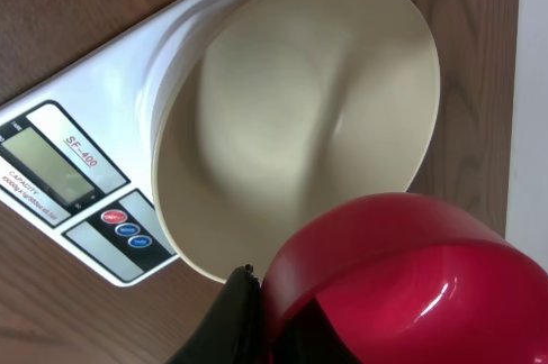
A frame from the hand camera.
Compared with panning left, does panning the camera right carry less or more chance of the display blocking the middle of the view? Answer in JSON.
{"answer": "less"}
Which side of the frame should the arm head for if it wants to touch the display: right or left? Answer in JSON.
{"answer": "left"}
